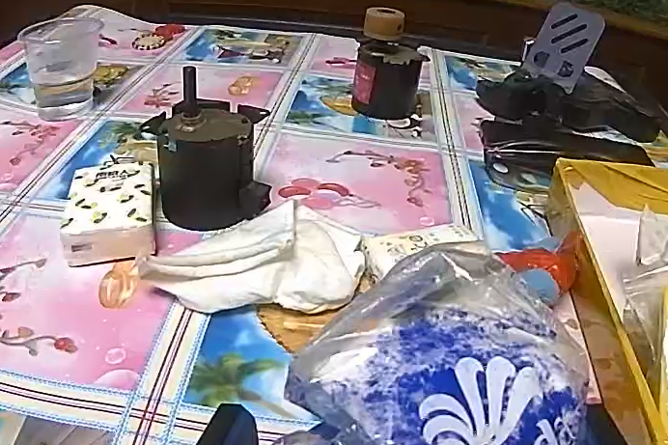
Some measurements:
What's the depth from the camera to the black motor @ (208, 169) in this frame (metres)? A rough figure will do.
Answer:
Around 0.32 m.
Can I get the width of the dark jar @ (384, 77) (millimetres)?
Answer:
Around 58 mm.
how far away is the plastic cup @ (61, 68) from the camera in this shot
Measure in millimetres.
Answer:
Around 412 mm.
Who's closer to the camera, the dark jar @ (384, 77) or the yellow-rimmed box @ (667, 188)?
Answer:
The yellow-rimmed box.
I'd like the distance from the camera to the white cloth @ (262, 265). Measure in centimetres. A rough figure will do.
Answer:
Around 29 cm.
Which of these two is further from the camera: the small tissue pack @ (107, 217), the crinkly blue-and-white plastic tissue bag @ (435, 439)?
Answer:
The small tissue pack.
